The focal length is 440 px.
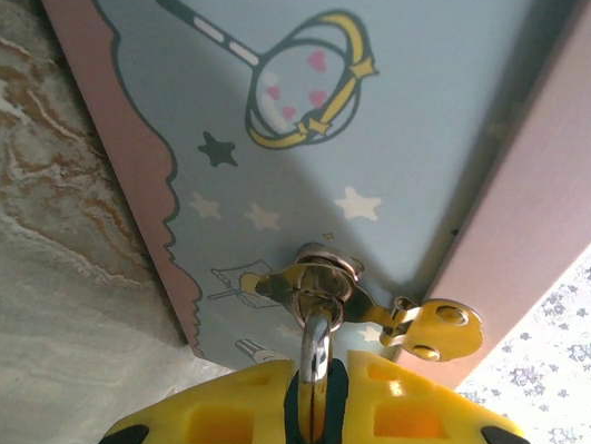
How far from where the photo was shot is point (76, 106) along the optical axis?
7.4cm

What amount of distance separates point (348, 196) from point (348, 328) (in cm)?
3.9

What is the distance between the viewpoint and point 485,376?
1.920 feet

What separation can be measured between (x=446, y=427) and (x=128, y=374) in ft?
0.31

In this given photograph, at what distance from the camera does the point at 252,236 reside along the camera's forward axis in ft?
0.28

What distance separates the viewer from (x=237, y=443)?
0.07 m

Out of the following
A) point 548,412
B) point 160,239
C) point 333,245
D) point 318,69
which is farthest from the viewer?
point 548,412

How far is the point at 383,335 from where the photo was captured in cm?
9.2

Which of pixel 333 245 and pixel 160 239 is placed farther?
pixel 160 239

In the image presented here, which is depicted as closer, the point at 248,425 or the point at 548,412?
the point at 248,425

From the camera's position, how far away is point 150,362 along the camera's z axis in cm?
13.6

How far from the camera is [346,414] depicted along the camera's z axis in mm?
66

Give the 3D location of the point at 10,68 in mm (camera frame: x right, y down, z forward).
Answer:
(-40, -21, 60)

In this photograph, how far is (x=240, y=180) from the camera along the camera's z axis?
7.4 centimetres

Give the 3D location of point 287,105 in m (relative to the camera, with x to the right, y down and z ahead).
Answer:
(-0.001, -0.016, 0.060)

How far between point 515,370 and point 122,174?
2.081ft

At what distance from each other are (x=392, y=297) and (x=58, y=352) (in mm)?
70

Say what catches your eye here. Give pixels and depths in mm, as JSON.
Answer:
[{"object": "tiny teal-blue padlock", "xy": [303, 430], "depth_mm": 68}, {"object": "pale blue cartoon-printed tin box", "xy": [390, 94], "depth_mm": 54}, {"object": "gold-coloured metal hasp", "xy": [328, 272], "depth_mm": 78}]
